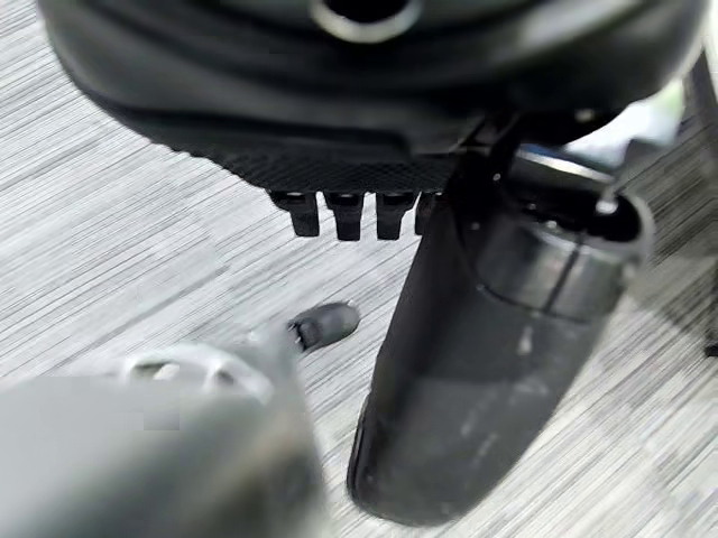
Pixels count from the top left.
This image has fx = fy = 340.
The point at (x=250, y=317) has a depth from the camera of 591 millimetres.
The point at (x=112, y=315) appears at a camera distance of 562 millimetres.
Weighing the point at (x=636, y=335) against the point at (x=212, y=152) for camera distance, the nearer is the point at (x=212, y=152).
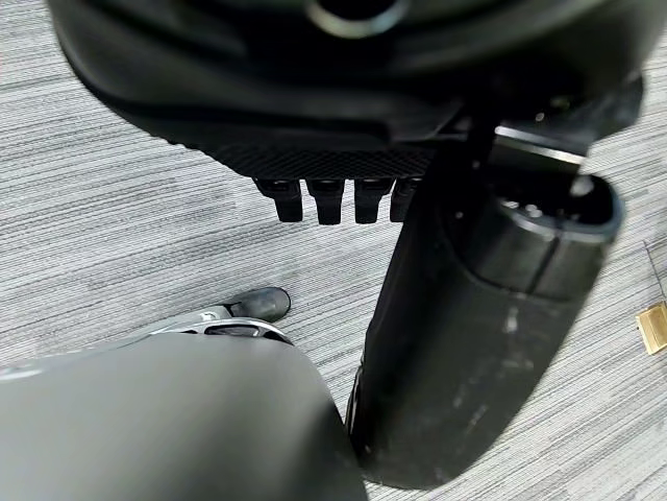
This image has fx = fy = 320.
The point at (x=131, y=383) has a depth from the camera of 105 millimetres.
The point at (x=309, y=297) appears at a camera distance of 607 millimetres.
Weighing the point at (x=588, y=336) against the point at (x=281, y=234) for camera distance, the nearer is the point at (x=281, y=234).
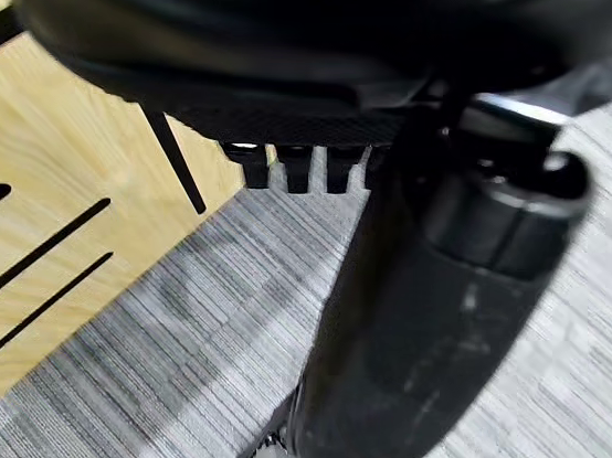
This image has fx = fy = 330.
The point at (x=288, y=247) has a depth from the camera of 666 millimetres.
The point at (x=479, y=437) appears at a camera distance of 576 millimetres.
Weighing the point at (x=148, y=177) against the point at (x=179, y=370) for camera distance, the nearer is the point at (x=148, y=177).
